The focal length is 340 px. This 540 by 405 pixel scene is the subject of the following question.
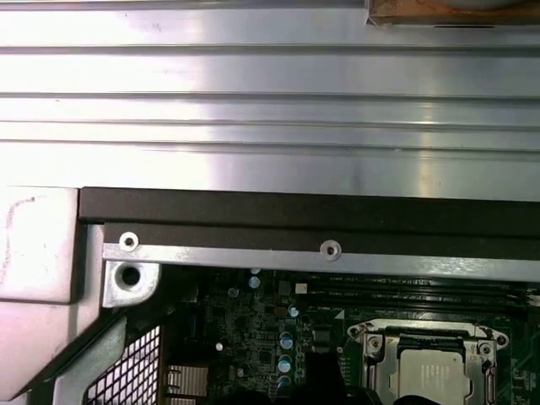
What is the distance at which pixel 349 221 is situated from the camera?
0.260 feet

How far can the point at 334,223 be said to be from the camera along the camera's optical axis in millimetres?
79

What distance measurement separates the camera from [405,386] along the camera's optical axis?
20.8 cm

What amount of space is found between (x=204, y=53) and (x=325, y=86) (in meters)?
0.099

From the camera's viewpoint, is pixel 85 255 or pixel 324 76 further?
pixel 324 76

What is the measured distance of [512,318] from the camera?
0.695ft

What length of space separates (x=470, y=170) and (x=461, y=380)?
14.8cm

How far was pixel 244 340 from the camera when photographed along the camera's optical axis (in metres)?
0.225

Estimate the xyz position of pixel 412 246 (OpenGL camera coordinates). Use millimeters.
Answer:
(33, -10, -79)

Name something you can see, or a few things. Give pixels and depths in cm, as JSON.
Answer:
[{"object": "silvery cpu", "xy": [432, 371], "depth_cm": 20.7}]

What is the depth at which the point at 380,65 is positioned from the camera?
257 millimetres

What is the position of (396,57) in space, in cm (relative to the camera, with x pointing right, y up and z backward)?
(9.7, 11.4, -25.7)

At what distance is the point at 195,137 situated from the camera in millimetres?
268

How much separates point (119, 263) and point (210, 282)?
0.149 metres

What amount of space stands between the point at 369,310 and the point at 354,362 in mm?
35

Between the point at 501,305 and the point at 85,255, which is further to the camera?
the point at 501,305

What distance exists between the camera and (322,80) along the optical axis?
26.0cm

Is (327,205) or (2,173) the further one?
(2,173)
